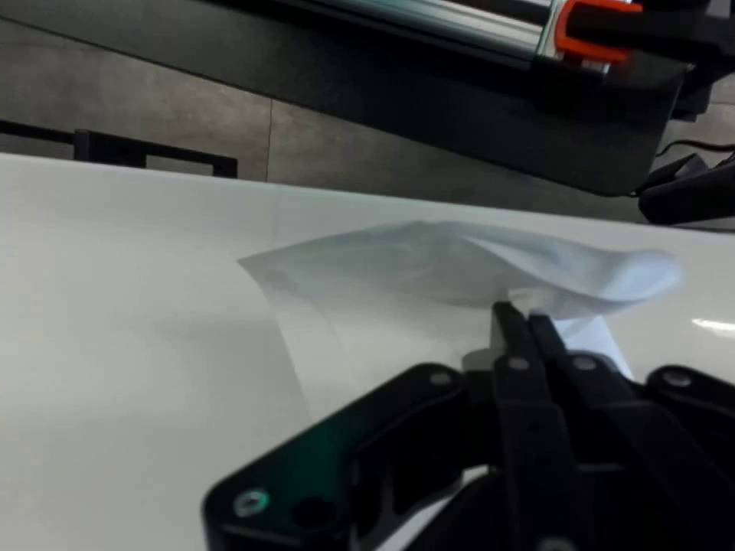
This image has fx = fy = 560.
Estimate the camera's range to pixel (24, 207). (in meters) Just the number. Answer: 0.288
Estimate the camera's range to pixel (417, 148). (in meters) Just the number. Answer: 1.123
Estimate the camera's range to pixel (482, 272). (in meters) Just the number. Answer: 0.164
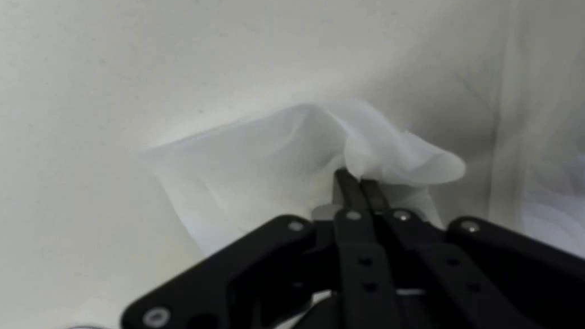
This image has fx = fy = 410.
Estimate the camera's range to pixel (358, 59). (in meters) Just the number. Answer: 0.156
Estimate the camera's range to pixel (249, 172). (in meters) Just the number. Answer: 0.171
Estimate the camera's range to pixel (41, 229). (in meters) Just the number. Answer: 0.175
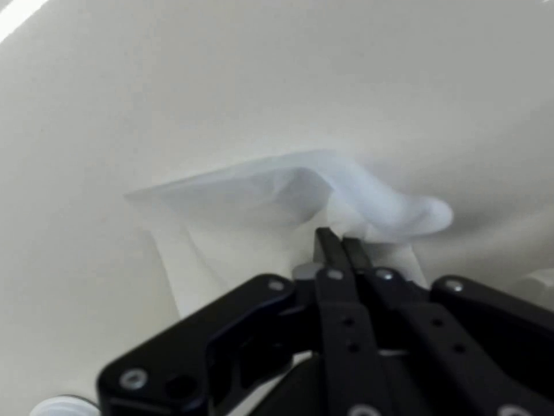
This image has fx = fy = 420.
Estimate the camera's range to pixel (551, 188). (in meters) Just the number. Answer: 0.161
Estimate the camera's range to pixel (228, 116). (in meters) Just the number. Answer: 0.167
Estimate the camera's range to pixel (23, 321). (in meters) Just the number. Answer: 0.202
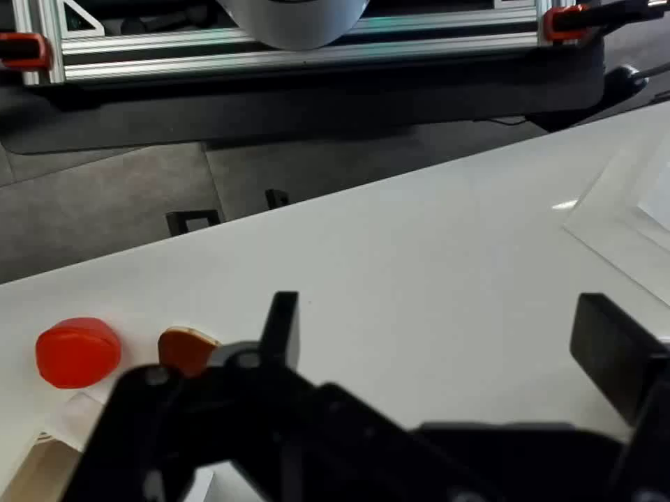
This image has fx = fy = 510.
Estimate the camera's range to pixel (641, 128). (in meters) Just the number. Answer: 0.424
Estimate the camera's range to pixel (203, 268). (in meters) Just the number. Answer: 0.424
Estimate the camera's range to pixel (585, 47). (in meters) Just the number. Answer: 0.514
